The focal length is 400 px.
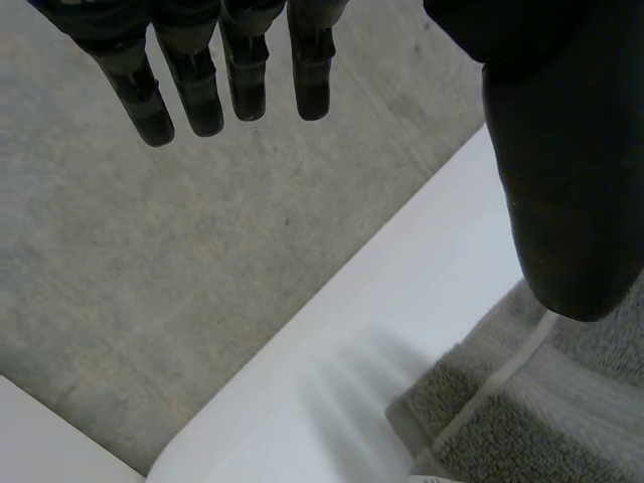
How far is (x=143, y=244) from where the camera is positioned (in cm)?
48.1

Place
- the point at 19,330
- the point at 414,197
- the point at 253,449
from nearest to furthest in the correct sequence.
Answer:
the point at 253,449 → the point at 19,330 → the point at 414,197

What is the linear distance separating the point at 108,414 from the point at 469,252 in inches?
18.51

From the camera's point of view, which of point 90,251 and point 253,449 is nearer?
point 253,449

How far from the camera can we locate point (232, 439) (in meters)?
0.405

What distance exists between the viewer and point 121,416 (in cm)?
49.3

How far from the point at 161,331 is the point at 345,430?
296mm

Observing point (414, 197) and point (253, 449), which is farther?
point (414, 197)

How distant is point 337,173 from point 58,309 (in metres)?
0.384

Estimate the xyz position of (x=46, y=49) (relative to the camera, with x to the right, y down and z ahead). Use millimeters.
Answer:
(-304, -215, 431)

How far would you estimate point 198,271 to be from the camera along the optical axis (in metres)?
0.504

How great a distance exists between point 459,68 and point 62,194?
22.11 inches

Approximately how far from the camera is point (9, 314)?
0.447m

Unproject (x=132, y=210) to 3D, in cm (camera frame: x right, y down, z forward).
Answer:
(-23.0, -4.1, 47.4)

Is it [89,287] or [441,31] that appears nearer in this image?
[89,287]

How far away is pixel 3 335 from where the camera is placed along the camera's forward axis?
447 millimetres

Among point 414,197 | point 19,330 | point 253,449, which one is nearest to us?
point 253,449

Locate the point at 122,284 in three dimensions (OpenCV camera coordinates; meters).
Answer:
(-0.245, 0.048, 0.479)

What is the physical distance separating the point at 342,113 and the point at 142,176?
272mm

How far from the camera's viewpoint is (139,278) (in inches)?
19.05

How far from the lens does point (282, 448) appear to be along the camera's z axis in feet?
1.109

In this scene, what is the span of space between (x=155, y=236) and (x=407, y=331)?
0.323 metres

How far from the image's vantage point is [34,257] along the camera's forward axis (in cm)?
44.8
